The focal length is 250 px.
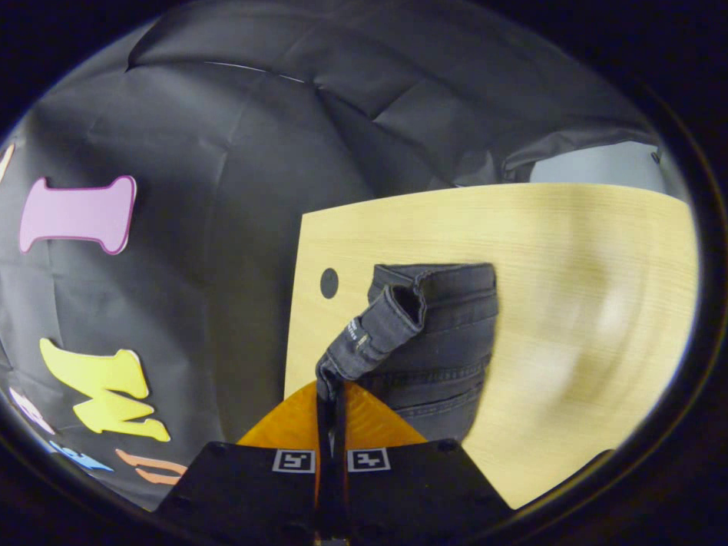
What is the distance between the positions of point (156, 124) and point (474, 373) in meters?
0.750

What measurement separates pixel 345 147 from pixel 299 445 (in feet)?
2.301

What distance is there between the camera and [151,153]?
31.8cm

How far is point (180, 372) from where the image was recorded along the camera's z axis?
1.352 ft

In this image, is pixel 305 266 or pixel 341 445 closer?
pixel 341 445

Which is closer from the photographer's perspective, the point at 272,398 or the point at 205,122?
the point at 205,122

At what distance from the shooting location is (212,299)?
0.456 metres

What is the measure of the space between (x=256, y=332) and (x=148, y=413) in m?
0.436

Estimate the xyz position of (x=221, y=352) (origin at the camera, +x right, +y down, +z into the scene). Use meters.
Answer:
(-0.327, 0.213, 0.476)

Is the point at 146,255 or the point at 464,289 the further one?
the point at 146,255

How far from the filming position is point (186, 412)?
416mm

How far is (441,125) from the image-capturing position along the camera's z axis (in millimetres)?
668

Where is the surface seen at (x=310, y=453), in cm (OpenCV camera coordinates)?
(-1.4, 6.7, 5.8)

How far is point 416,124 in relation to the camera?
26.26 inches

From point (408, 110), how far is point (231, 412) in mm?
1142

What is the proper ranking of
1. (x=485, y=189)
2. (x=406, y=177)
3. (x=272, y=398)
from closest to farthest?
1. (x=485, y=189)
2. (x=272, y=398)
3. (x=406, y=177)

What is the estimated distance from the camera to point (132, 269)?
0.340 metres

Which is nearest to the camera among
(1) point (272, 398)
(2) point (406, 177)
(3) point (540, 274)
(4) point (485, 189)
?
(3) point (540, 274)

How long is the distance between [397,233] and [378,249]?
4.2 centimetres

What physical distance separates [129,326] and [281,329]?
38.2cm

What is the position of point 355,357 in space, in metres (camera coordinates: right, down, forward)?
(-0.004, 0.050, 0.122)

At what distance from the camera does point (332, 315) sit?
0.430 meters

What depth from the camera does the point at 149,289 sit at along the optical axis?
366mm
